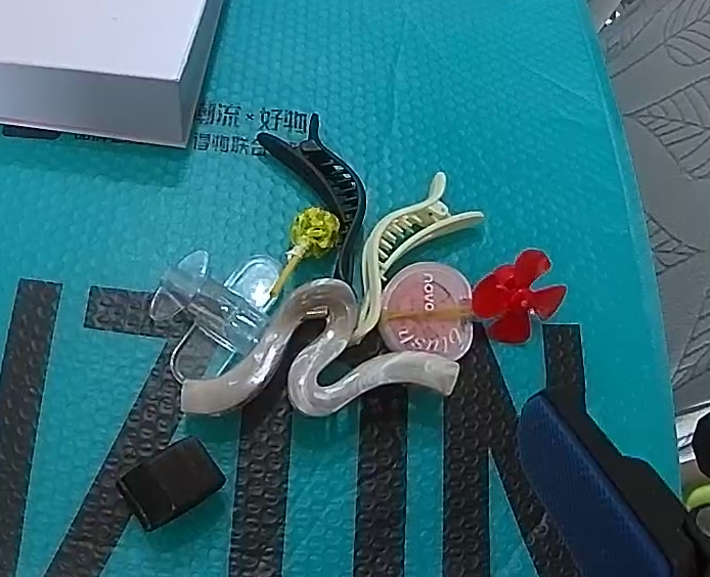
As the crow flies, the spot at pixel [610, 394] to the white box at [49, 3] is 17.1 inches.
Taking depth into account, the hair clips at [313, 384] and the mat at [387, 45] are 9.5 inches apart.
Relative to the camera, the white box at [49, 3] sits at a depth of 14.1 inches.
